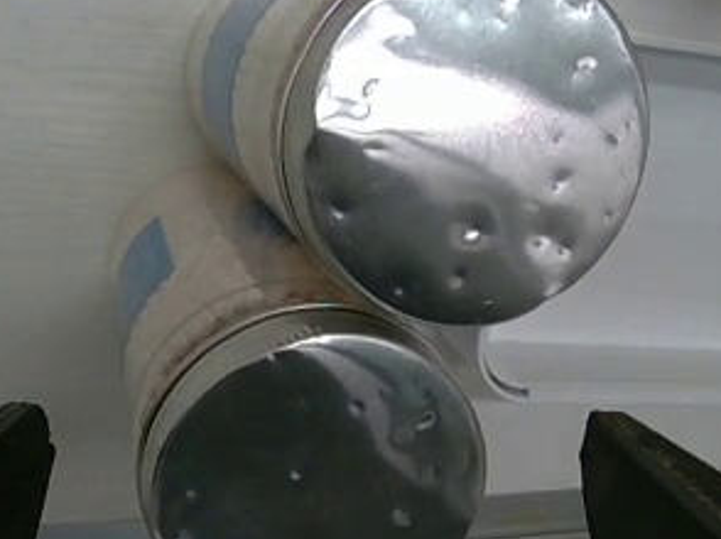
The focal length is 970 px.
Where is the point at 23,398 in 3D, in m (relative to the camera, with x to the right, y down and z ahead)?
(-0.102, 0.039, 0.288)

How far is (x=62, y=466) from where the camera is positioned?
0.972ft

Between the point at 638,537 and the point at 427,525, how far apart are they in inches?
1.91

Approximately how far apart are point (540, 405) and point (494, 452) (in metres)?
0.02

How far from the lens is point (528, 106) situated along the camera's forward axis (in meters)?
0.14

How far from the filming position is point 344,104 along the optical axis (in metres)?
0.14

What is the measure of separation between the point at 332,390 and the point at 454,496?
30mm

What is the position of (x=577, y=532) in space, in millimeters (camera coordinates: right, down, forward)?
(81, 99, 357)

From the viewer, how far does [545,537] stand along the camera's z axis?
1.161 ft

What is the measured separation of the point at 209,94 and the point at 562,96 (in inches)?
4.06

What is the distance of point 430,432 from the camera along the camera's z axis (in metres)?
0.16

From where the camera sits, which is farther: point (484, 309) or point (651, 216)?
point (651, 216)

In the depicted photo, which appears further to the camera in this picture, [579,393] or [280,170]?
[579,393]

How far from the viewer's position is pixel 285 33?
0.531 feet

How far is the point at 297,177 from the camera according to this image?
143 mm

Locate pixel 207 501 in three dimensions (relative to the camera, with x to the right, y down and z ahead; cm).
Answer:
(-2.4, 3.6, 14.9)

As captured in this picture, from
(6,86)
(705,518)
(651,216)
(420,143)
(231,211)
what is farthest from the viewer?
(651,216)

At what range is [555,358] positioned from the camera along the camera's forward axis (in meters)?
0.32

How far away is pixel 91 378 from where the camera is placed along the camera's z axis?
29.2cm

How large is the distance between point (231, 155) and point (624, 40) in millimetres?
93

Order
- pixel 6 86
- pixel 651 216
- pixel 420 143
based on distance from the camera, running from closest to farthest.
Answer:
pixel 420 143 < pixel 6 86 < pixel 651 216

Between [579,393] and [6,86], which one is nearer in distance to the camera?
[6,86]

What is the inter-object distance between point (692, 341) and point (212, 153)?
18.2cm
